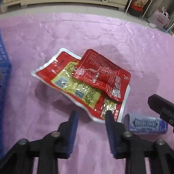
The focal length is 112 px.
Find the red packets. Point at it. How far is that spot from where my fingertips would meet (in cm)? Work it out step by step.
Where the fingertips would meet: pixel (90, 112), depth ≈ 13.1 cm
Red packets: pixel (89, 82), depth ≈ 16.0 cm
Forward = object depth - fingertip depth = 16.0 - 13.1 = 2.9 cm
Right of the fingertips ≈ -0.2 cm
Down from the fingertips ≈ -3.7 cm
Straight-line distance = √(forward² + right² + down²) = √(2.9² + (-0.2)² + (-3.7)²) = 4.7 cm
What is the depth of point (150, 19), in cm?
122.5
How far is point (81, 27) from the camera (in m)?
0.220
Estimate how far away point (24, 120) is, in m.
0.117
